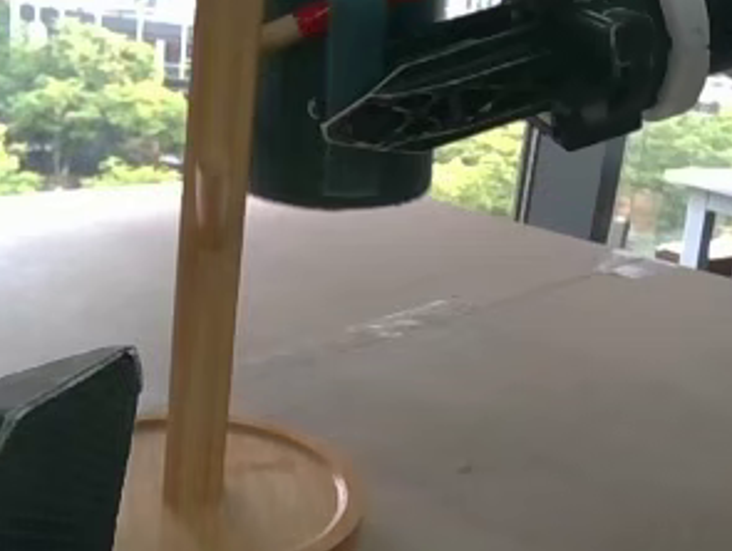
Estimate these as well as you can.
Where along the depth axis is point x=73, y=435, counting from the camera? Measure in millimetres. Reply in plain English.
The range from the camera to point x=73, y=435 is 83 mm.

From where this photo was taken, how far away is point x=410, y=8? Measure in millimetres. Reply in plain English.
The distance between the lens and point x=410, y=8 is 323 mm.

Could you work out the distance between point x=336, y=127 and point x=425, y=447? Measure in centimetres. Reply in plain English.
The vector from point x=336, y=127 to point x=425, y=447 has a length of 16.6 cm.

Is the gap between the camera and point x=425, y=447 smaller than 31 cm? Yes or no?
No

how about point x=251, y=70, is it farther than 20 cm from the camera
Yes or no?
Yes

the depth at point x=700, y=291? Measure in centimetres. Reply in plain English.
Seen from the camera, point x=700, y=291 lies at a depth of 76.0 cm.

